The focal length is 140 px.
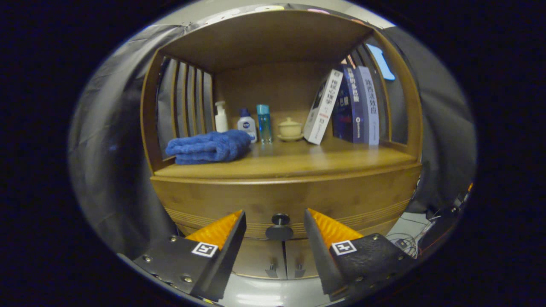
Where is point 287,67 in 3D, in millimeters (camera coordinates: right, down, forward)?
(45, -414, 433)

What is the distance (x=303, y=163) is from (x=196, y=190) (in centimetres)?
18.1

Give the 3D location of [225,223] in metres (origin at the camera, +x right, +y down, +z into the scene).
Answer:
(-0.047, 0.067, 0.109)

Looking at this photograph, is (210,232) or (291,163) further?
(291,163)

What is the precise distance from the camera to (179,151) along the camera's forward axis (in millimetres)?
244

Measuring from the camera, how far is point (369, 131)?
293 mm

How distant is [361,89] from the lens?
0.27 meters

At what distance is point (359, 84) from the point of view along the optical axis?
0.876 ft

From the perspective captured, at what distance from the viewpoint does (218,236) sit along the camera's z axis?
8.5 centimetres

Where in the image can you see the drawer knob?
[279, 226]

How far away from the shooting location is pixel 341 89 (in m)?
0.33

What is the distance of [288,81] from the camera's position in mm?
454

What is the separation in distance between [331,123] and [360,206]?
0.39 meters

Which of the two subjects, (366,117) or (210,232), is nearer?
(210,232)

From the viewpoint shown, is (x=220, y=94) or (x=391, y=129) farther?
(x=220, y=94)

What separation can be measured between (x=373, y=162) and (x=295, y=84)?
0.44 m

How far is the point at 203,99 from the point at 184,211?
0.42 meters

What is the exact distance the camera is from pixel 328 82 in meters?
0.30
